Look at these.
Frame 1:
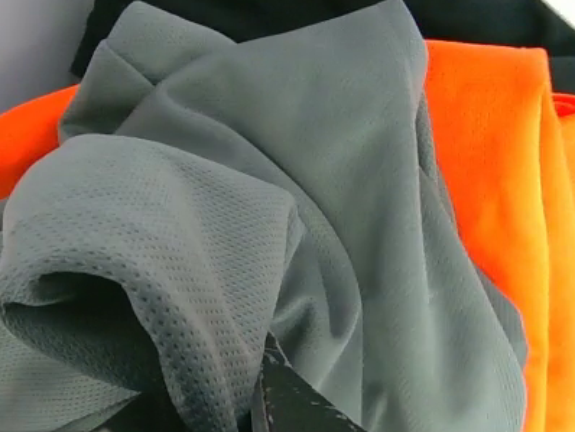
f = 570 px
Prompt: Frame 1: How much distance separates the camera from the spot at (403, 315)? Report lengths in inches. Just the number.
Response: 5.8

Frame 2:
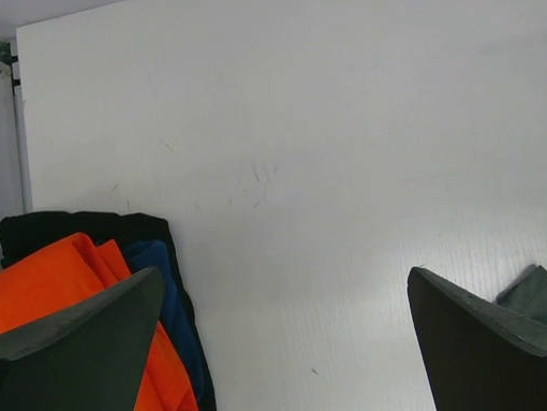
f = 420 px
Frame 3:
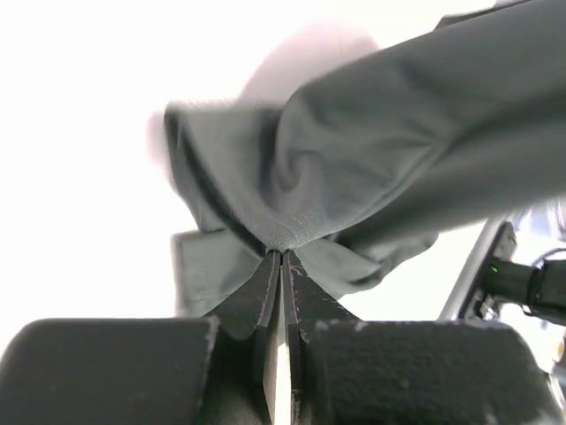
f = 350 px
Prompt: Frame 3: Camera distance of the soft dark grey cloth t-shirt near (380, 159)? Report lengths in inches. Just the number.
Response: 9.6

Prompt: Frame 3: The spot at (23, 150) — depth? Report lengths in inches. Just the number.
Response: 7.3

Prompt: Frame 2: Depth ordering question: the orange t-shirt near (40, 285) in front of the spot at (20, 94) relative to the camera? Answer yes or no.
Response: yes

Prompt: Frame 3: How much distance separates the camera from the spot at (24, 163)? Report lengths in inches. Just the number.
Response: 7.4

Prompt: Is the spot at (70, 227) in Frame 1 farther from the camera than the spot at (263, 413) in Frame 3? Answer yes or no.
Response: yes

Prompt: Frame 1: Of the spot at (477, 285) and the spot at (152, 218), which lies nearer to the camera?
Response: spot at (152, 218)

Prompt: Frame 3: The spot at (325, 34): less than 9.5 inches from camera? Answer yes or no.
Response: no

